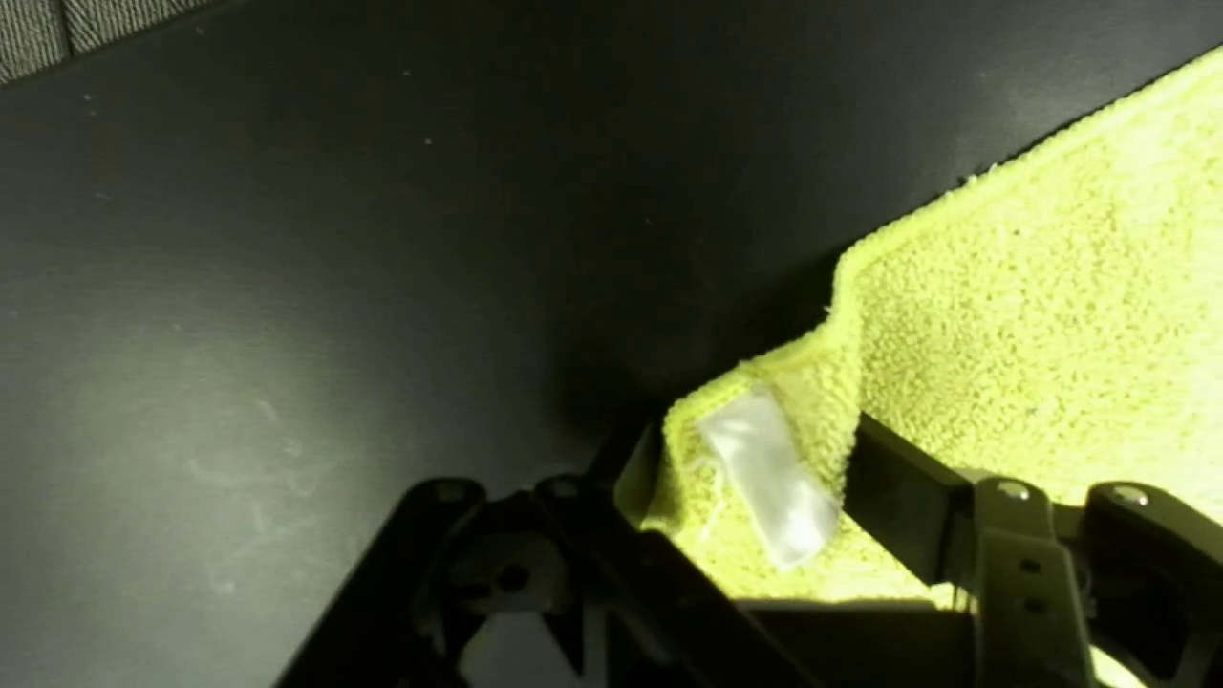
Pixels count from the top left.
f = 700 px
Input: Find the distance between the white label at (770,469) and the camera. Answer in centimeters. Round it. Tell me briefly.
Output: The white label at (770,469) lies at roughly 15 centimeters from the camera.
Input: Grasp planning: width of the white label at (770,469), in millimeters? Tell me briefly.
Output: Side to side, the width of the white label at (770,469) is about 15 millimeters.
